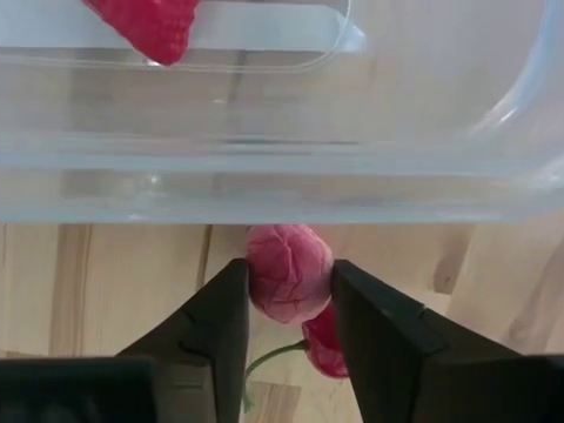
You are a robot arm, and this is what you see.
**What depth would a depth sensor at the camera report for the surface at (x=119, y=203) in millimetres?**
112

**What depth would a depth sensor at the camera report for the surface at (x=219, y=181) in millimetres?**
115

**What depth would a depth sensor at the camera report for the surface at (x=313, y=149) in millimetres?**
116

